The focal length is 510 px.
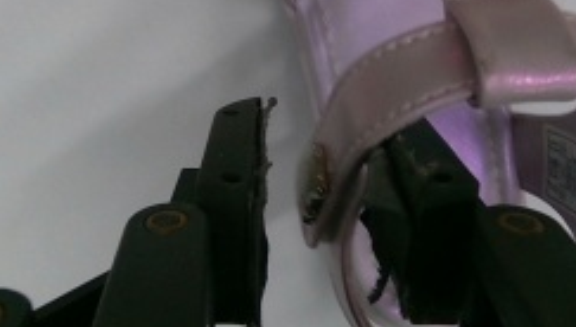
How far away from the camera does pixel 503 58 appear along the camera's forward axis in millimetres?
77

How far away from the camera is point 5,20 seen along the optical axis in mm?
146

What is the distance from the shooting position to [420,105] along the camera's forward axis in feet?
0.260

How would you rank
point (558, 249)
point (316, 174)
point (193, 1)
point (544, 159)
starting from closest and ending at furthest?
1. point (558, 249)
2. point (316, 174)
3. point (544, 159)
4. point (193, 1)

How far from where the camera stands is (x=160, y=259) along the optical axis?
0.066 meters

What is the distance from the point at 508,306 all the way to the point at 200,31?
0.367 ft

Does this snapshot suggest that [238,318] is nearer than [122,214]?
Yes

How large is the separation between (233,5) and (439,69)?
0.082 metres

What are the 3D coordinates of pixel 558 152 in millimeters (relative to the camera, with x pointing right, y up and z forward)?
(57, 2, 111)

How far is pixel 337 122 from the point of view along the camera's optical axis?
88mm

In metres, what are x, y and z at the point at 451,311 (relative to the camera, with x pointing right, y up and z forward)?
(0.026, -0.023, 0.084)

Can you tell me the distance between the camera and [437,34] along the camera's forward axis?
82 mm

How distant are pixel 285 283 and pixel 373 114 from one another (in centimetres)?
9.3

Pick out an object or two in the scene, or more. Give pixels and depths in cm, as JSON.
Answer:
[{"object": "small printed label", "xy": [567, 171], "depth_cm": 10.8}]

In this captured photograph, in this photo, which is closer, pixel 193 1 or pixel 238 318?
pixel 238 318

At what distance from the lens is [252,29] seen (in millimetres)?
146

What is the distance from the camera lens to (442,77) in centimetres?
7.9
